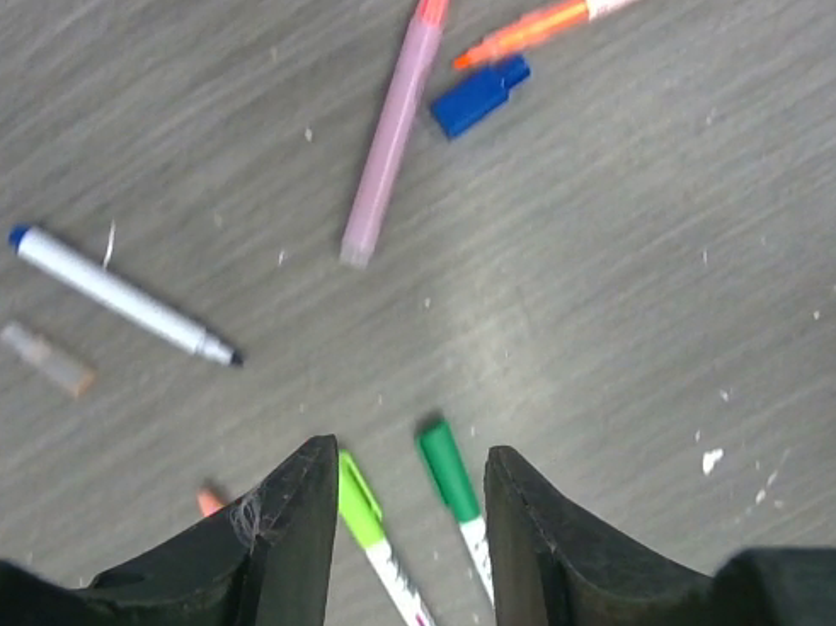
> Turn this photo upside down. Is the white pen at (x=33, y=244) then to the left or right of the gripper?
right
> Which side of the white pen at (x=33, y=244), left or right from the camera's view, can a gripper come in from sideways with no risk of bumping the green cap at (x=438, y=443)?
left
